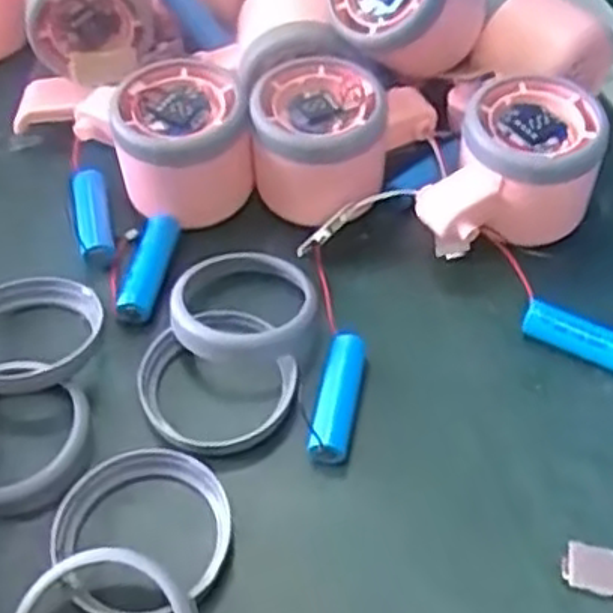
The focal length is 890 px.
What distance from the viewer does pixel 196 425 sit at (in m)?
0.341

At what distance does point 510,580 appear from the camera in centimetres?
29.7

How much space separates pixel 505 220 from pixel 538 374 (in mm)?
66

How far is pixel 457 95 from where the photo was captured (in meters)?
0.392

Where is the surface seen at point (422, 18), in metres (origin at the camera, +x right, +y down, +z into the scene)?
(0.050, -0.123, 0.371)

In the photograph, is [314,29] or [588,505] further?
[314,29]

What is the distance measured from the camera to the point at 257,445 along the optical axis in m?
0.329

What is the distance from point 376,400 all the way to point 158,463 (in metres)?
0.084

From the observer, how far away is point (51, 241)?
377 millimetres

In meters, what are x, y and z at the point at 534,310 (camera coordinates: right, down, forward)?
(0.090, 0.001, 0.347)

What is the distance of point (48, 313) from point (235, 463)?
0.105 meters

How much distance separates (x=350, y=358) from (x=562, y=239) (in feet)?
0.372

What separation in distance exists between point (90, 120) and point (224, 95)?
0.067 meters

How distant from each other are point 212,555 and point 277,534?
0.083ft

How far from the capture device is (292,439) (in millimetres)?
332

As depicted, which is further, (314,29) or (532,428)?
(314,29)

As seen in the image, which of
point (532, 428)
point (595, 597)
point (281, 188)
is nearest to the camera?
point (595, 597)

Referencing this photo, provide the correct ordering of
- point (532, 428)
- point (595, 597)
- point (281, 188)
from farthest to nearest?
point (281, 188) → point (532, 428) → point (595, 597)

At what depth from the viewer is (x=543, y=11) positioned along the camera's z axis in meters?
0.393

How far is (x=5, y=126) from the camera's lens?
16.89 inches

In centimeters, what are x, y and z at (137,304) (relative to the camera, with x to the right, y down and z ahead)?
(-6.7, -0.1, 35.5)

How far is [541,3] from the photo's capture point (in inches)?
15.45

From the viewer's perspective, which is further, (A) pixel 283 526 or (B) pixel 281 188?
(B) pixel 281 188
